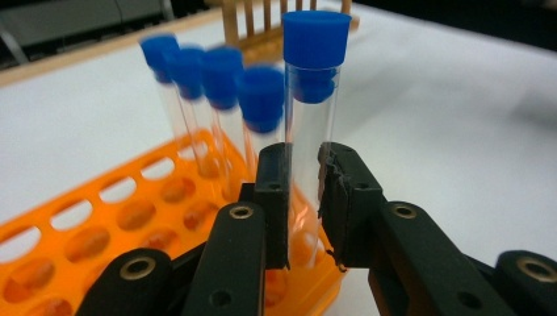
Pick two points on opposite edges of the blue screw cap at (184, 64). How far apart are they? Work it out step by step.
Actual size ≈ 2.1 cm
Opposite edges: (184, 46), (184, 98)
Apparent size = 98 - 46 = 52 px
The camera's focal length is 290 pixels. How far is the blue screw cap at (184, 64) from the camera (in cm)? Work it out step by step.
Depth = focal length × actual size / apparent size = 290 × 2.1 / 52 = 11.7 cm
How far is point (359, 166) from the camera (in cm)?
8.7
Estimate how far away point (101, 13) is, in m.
1.472
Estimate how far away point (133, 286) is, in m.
0.053
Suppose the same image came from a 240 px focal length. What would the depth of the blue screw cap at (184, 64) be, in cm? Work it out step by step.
Depth = focal length × actual size / apparent size = 240 × 2.1 / 52 = 9.7 cm
